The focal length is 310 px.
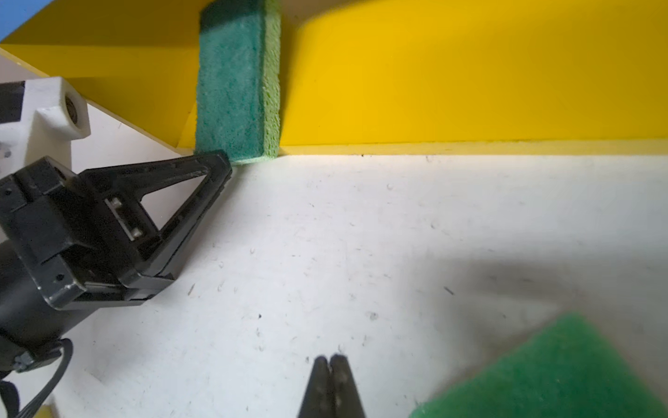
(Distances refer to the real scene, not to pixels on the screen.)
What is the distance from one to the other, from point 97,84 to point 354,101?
18.8 centimetres

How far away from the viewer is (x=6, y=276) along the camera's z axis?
5.99 inches

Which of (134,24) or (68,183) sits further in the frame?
(134,24)

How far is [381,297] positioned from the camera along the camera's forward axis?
0.153 m

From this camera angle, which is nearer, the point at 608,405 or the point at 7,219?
the point at 608,405

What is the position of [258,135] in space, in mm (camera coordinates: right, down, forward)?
(-48, -44, 197)

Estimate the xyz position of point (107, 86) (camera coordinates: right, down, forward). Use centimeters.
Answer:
(-16.7, -8.4, 22.5)

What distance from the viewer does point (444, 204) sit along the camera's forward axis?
0.499ft

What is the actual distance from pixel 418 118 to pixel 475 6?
0.217 ft

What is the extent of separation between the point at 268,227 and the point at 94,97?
0.512 ft

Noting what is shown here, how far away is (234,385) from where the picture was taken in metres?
0.178

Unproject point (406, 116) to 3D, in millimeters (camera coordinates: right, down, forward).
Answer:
(38, -45, 164)

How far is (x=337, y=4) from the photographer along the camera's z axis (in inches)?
8.83

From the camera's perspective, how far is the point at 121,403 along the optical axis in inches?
8.57

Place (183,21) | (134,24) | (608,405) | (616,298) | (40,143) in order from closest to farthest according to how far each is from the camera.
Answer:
(608,405), (616,298), (40,143), (134,24), (183,21)

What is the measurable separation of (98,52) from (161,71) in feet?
0.146

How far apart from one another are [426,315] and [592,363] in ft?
0.189

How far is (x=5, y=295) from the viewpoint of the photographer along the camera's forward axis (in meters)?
0.151

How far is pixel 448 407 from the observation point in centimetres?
11.3

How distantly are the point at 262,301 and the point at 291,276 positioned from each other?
0.023m

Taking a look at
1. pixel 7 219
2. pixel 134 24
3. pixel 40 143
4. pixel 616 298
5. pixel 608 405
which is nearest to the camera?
pixel 608 405

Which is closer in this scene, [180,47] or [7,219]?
[7,219]

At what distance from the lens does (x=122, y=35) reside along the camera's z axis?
0.229m
